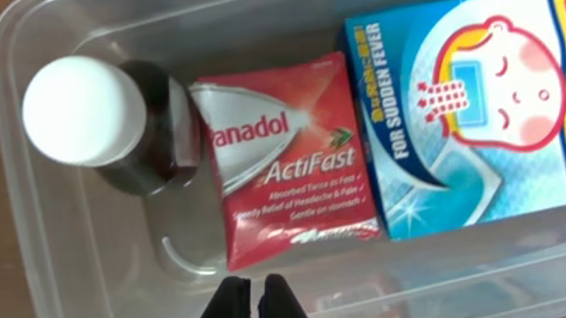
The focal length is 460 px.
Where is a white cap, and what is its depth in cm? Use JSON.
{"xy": [82, 106], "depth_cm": 12.1}
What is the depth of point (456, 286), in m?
0.226
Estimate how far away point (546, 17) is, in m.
0.201
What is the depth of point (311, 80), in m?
0.194
